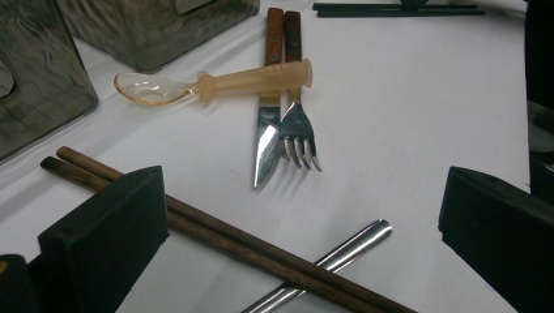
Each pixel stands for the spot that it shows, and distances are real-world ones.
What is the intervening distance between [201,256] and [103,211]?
0.076 meters

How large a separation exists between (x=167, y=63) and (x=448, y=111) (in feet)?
0.734

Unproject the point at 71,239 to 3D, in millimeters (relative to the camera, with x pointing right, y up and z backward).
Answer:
(-39, -16, -54)

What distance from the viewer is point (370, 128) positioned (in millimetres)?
201

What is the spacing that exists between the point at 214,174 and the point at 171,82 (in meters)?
0.080

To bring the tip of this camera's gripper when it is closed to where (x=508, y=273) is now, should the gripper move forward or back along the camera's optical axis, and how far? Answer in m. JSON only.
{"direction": "back", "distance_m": 0.049}

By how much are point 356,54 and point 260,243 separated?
20.6 centimetres

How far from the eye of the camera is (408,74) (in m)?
0.253

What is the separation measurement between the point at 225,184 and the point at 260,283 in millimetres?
55

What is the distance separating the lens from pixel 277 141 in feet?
0.580

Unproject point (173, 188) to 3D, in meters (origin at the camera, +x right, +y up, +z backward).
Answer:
(-0.055, -0.017, -0.151)

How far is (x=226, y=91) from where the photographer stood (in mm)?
194

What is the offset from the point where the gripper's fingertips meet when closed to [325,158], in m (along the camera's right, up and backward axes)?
(0.021, 0.006, -0.065)

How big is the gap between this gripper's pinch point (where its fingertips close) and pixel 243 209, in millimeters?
48

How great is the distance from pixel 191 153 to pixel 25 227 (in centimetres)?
8.2

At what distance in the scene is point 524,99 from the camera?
0.824 feet

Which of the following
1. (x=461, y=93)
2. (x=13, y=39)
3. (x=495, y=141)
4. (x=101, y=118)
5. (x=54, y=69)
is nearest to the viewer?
(x=13, y=39)

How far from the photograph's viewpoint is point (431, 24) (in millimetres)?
329

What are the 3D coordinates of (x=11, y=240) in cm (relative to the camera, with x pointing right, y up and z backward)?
(-11.7, -3.7, -12.4)

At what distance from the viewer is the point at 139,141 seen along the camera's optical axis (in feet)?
0.549

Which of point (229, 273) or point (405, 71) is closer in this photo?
point (229, 273)

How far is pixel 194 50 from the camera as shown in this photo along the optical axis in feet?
0.759

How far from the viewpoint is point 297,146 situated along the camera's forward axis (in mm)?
177

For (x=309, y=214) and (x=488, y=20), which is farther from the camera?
(x=488, y=20)

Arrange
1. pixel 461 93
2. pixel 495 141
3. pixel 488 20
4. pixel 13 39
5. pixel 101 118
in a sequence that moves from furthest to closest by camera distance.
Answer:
pixel 488 20 > pixel 461 93 > pixel 495 141 > pixel 101 118 > pixel 13 39

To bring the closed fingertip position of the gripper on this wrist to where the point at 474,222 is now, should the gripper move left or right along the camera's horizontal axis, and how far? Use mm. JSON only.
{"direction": "right", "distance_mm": 41}
